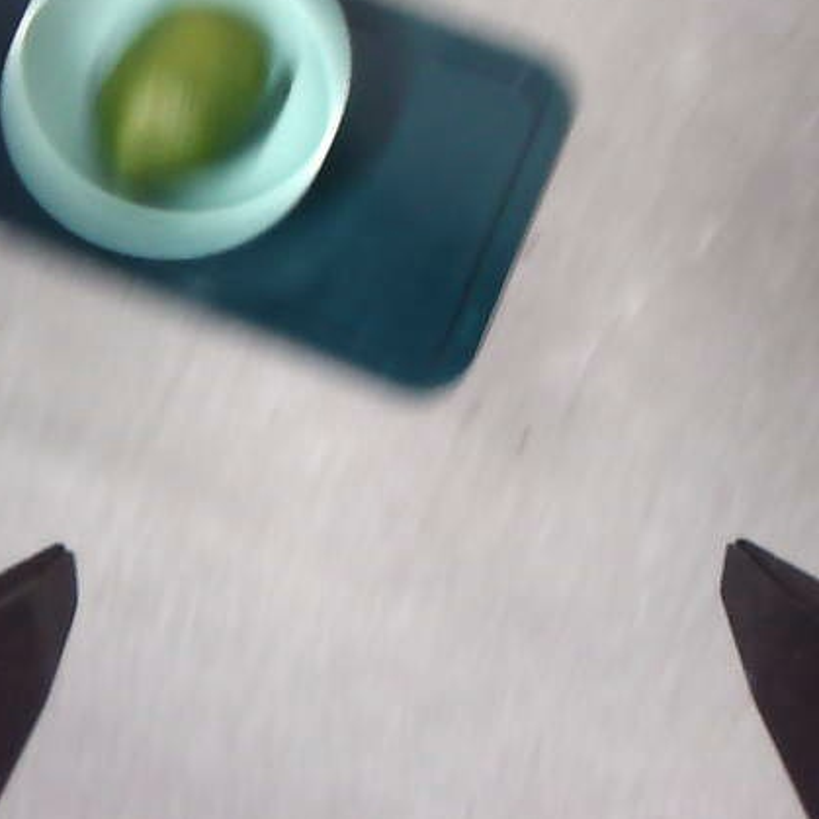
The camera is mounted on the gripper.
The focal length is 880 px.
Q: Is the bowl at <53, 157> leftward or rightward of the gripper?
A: Left, no doubt.
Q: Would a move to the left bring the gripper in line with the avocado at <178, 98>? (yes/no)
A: Yes.
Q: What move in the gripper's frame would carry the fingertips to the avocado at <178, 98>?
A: Move the gripper 8.2 centimeters to the left, 4.3 centimeters up and 23.9 centimeters forward.
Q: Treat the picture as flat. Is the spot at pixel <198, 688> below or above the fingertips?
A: The spot at pixel <198, 688> appears below the fingertips in the picture.
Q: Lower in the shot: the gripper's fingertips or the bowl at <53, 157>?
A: In the shot, the gripper's fingertips appear lower than the bowl at <53, 157>.
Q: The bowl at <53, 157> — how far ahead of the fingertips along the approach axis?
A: Estimated 22.9 centimeters.
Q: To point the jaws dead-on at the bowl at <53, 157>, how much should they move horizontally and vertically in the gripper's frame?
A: The in-plane displacement from the gripper axis to the bowl at <53, 157> amounts to 12.8 centimeters to the left and 2.3 centimeters up.
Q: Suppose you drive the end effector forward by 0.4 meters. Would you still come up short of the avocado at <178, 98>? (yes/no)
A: No.
